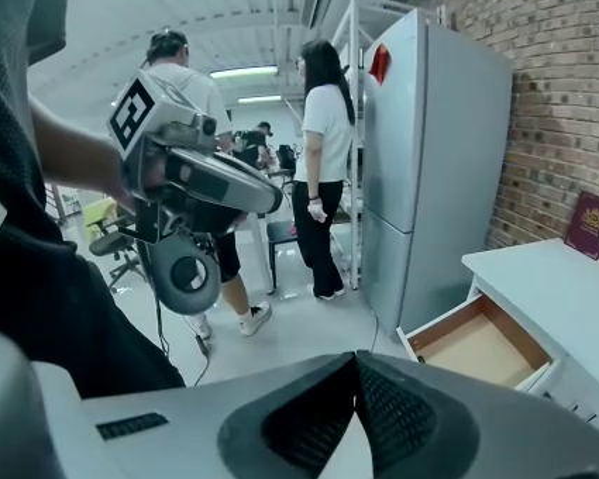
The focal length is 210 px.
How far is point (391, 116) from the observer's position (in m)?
0.73

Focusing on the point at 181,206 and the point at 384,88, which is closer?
the point at 181,206

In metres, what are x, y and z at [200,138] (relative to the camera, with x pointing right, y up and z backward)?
(-0.106, 0.103, -0.214)

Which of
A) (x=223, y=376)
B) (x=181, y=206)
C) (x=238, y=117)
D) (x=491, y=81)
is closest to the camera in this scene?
(x=181, y=206)

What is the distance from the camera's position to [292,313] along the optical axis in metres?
1.38

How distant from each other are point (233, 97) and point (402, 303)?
16.357 ft

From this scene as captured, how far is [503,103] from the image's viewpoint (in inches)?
21.65

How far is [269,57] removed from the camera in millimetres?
3307

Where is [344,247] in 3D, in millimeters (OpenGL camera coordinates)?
(384, -67, -1811)

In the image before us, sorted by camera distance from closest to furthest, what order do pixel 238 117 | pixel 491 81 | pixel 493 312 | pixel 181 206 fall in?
1. pixel 181 206
2. pixel 493 312
3. pixel 491 81
4. pixel 238 117

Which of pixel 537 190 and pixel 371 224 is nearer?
pixel 537 190

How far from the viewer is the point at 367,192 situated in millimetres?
1101

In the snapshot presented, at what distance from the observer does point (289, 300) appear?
149.6 cm

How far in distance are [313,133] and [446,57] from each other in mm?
609

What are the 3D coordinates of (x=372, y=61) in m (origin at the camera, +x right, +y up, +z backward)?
(0.266, 0.777, -0.732)

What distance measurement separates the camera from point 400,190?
747 millimetres

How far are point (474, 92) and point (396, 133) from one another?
360 millimetres

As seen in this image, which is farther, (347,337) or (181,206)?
(347,337)

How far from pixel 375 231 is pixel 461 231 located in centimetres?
43.1

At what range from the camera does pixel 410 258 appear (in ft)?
2.70

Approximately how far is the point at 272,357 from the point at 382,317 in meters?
0.66

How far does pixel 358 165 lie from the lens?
1.19 m

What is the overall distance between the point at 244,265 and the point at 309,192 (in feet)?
3.95
